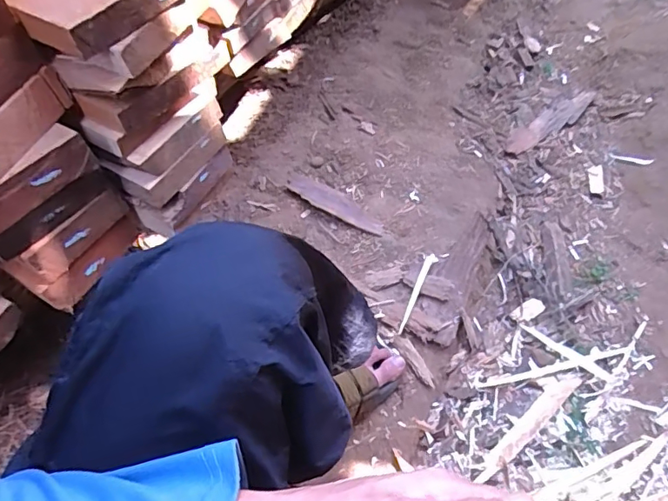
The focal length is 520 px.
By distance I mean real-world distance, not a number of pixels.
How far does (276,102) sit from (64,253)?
23.80 inches

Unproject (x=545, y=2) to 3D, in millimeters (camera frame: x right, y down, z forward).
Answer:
(537, -629, 1319)

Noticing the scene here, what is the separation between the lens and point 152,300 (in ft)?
0.94

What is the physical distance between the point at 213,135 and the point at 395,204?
0.43 meters

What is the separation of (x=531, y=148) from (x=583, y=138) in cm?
12.1

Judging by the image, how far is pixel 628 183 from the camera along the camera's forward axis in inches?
40.86

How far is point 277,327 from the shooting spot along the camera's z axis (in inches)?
10.90

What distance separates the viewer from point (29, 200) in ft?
1.54

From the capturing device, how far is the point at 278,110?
1025 mm

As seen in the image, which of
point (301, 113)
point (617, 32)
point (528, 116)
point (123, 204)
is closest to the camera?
point (123, 204)

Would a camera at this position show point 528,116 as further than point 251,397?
Yes

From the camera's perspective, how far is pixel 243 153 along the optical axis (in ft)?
3.17

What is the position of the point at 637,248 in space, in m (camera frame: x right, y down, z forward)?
(0.548, -0.004, 0.938)

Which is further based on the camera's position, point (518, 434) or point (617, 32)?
point (617, 32)

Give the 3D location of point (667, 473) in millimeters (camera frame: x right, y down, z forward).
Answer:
(450, 301, 702)

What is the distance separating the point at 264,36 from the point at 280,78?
286mm

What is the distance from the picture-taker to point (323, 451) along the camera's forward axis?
0.33 m

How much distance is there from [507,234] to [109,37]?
2.436ft

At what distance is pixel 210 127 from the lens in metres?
0.58

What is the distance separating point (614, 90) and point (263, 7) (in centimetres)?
83.8

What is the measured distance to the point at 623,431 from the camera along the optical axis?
761 mm

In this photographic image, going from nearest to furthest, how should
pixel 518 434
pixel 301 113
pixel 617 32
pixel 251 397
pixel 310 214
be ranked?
pixel 251 397
pixel 518 434
pixel 310 214
pixel 301 113
pixel 617 32

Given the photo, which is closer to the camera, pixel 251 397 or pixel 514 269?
pixel 251 397
